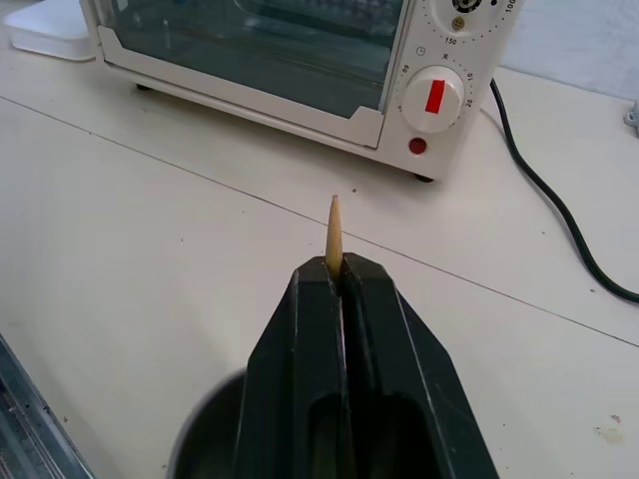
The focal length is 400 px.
Q: Give me the range from the camera to the skewer near 333,235. In millimetres, please. Format: JSON
A: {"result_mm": 98}
Q: depth of the point at 265,155
In millimetres, please. Format: JSON
A: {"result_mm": 341}
Q: Depth of the point at 117,30 from the viewer in millimetres? Format: JSON
A: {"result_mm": 324}
